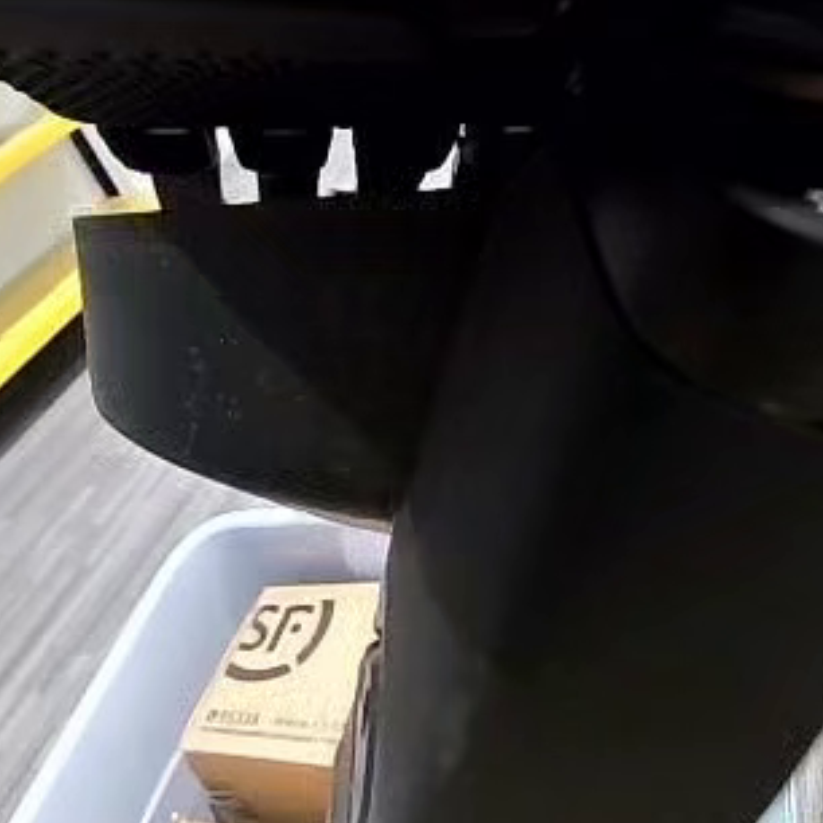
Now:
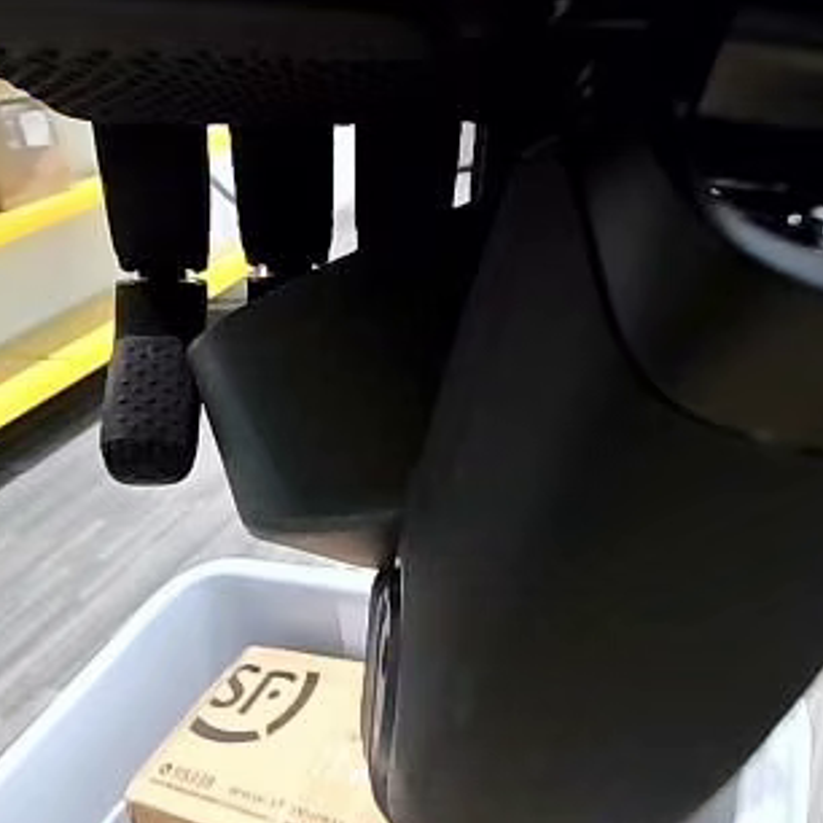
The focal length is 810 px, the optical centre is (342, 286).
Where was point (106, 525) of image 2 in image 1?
[96, 491]
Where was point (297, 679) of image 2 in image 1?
[314, 609]
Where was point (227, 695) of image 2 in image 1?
[253, 637]
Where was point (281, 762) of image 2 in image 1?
[315, 687]
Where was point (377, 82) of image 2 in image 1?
on the gripper
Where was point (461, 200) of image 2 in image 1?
hidden
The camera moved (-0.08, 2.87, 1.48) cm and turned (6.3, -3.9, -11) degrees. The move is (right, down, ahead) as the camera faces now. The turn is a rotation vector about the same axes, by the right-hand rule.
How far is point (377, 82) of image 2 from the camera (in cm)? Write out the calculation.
Match in image 1: it moves with the camera, so can't triangulate
Depth by eye ≈ 8.5 cm
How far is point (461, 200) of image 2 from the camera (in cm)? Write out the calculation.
Match in image 1: hidden, so can't triangulate
Depth by eye ≈ 14.6 cm
